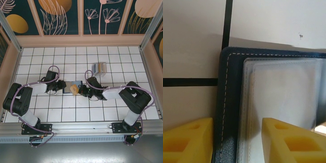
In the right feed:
### Figure out whether the card holder at (285, 87) lies left or right of the hand.
Right

### In the wrist cam, what up/down offset separates the end effector's pointing axis from the card holder at (285, 87)?
Up 0.012 metres

### How far must the end effector move forward until its tips are level with the card holder at (285, 87)?
0.018 metres

